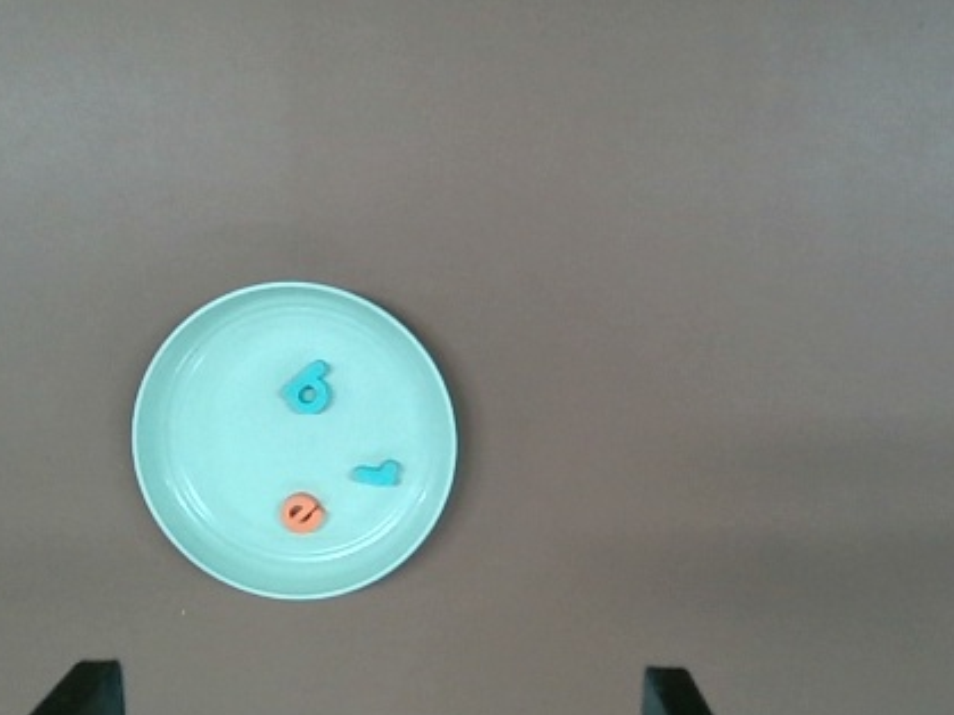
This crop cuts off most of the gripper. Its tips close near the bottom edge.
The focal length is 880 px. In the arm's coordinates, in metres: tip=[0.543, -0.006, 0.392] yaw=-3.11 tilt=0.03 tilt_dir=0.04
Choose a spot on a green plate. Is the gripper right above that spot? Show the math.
Green plate: pixel (240, 431)
Where the gripper would land: (447, 393)
Error right in the picture ≈ -0.131 m
Error up in the picture ≈ -0.026 m
Picture right, in the arm's axes = (cos(yaw), sin(yaw)) = (cos(-3.11), sin(-3.11)) = (-1.000, -0.032)
Picture up, in the arm's axes = (-sin(yaw), cos(yaw)) = (0.032, -1.000)
Move = error right · picture right + error up · picture up = -0.131 · (-1.000, -0.032) + (-0.026) · (0.032, -1.000) = (0.130, 0.030) m
Goal = tip + move = (0.543, -0.006) + (0.130, 0.030) = (0.673, 0.024) m
Length of the move = √(0.130² + 0.030²) = 0.133 m
Lined up (within 0.02 m)? 0.133 ≥ 0.02, so no
